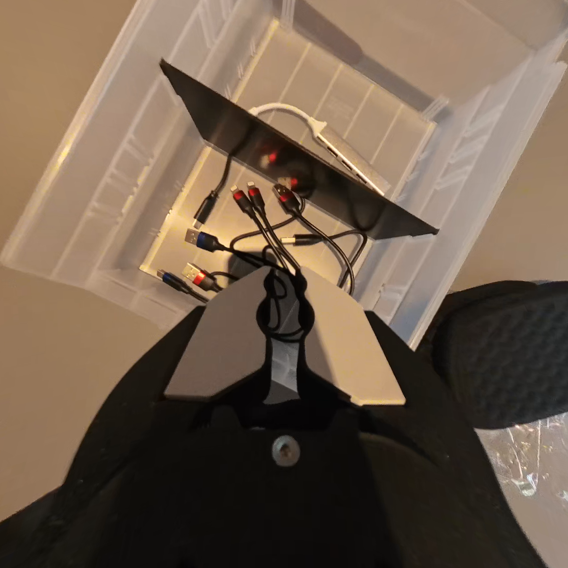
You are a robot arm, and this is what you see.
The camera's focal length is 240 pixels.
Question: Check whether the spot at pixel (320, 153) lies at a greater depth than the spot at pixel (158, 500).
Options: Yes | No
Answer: Yes

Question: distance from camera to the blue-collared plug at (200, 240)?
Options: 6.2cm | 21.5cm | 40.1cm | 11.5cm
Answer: 21.5cm

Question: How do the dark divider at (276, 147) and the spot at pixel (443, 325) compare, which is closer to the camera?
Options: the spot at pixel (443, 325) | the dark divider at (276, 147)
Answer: the dark divider at (276, 147)

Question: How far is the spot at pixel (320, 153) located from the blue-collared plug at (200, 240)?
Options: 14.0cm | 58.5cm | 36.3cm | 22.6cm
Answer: 14.0cm

